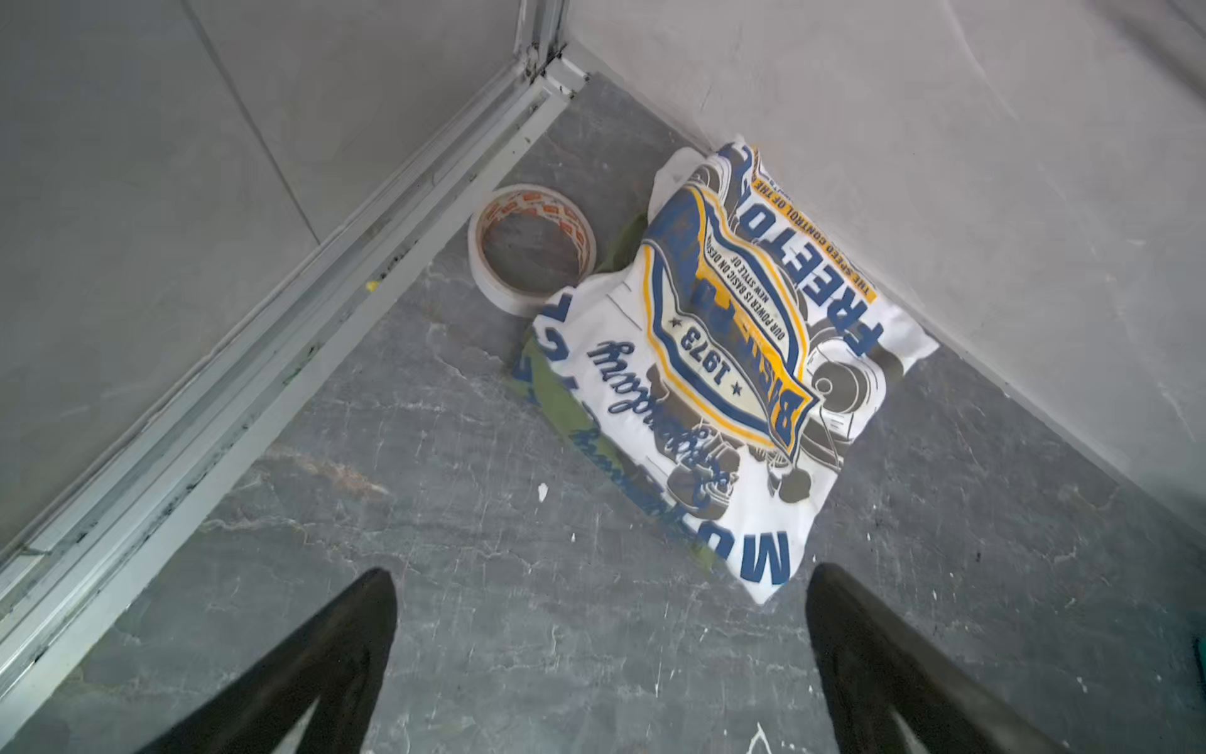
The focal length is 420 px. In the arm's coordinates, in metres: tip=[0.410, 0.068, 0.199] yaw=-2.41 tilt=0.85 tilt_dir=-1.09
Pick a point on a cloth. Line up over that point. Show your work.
Cloth: at (730, 354)
Spot straight below the gripper: (513, 554)
Offset right in the picture ≈ 0.109 m
Offset up in the picture ≈ 0.104 m
Picture right, in the arm's axes = (cos(yaw), sin(yaw)) = (cos(-2.41), sin(-2.41)) = (-0.744, -0.668)
Picture up, in the arm's axes = (-sin(yaw), cos(yaw)) = (0.668, -0.744)
Move = offset right × picture right + offset up × picture up = 0.109 × (-0.744, -0.668) + 0.104 × (0.668, -0.744) = (-0.012, -0.150) m
New position = tip + move = (0.410, 0.068) + (-0.012, -0.150) = (0.398, -0.082) m
Distance to move = √((-0.012)² + (-0.150)²) = 0.150 m
Lined up to begin with (within 0.02 m)? 0.150 ≥ 0.02, so no
